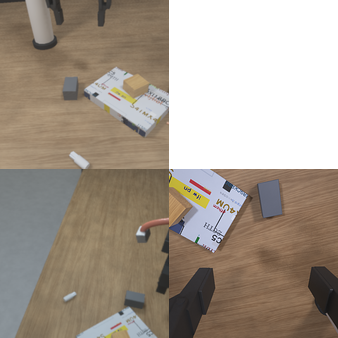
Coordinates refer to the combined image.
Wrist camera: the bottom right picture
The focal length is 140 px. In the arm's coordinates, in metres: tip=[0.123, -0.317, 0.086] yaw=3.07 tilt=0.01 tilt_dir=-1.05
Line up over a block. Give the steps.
Block: at (270, 198)
Going straight down, the gripper lands at: (255, 229)
Offset right in the image ≈ 0.023 m
Offset up in the image ≈ 0.062 m
Image right, in the arm's axes = (cos(yaw), sin(yaw)) = (cos(3.07), sin(3.07)) = (-0.997, 0.072)
Image up, in the arm's axes = (-sin(yaw), cos(yaw)) = (-0.072, -0.997)
Move = offset right × image right + offset up × image up = 0.023 × (-0.997, 0.072) + 0.062 × (-0.072, -0.997) = (-0.027, -0.060) m
New position = tip + move = (0.123, -0.317) + (-0.027, -0.060) = (0.096, -0.377) m
Distance to move = √((-0.027)² + (-0.060)²) = 0.066 m
Lined up to begin with (within 0.02 m)? 0.066 ≥ 0.02, so no
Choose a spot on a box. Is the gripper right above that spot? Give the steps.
Box: at (196, 189)
Going straight down, the gripper lands at: (255, 229)
Offset right in the image ≈ -0.101 m
Offset up in the image ≈ 0.076 m
Image right, in the arm's axes = (cos(yaw), sin(yaw)) = (cos(3.07), sin(3.07)) = (-0.997, 0.072)
Image up, in the arm's axes = (-sin(yaw), cos(yaw)) = (-0.072, -0.997)
Move = offset right × image right + offset up × image up = -0.101 × (-0.997, 0.072) + 0.076 × (-0.072, -0.997) = (0.095, -0.083) m
New position = tip + move = (0.123, -0.317) + (0.095, -0.083) = (0.218, -0.400) m
Distance to move = √(0.095² + (-0.083)²) = 0.126 m
Lined up (within 0.02 m)? 0.126 ≥ 0.02, so no
